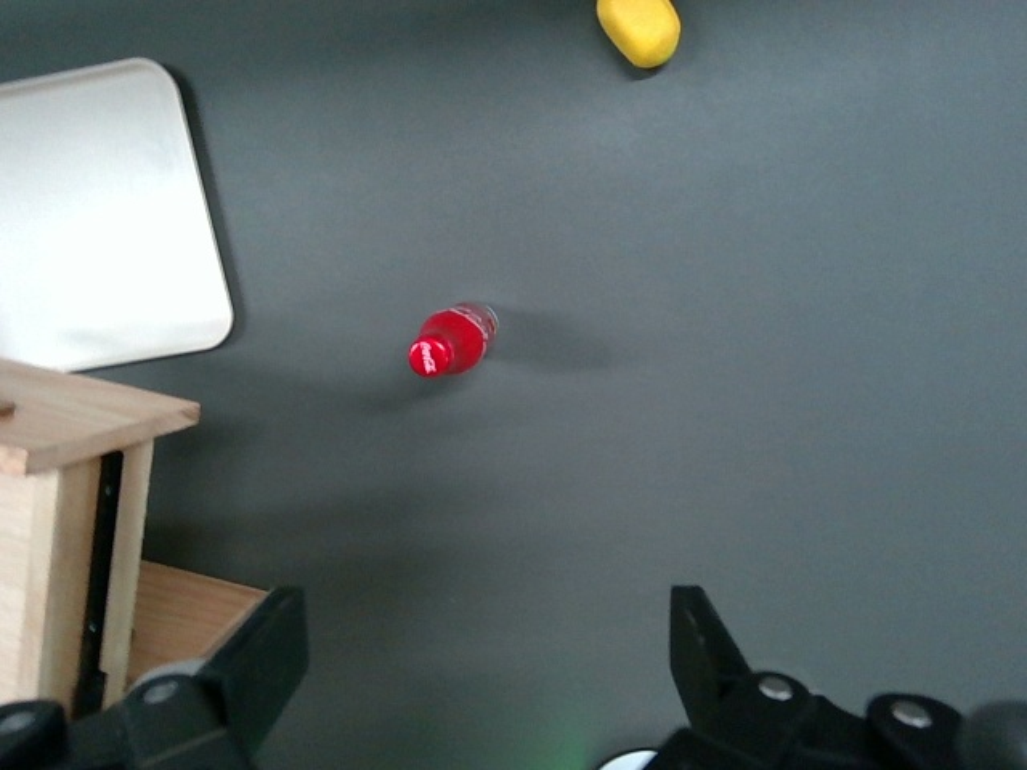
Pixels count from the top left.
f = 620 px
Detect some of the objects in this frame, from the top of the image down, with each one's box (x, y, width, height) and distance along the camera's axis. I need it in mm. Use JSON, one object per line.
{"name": "white tray", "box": [0, 59, 233, 312], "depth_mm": 602}
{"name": "red bottle", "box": [408, 303, 89, 74], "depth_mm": 435}
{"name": "wooden drawer box", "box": [0, 361, 263, 354], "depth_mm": 348}

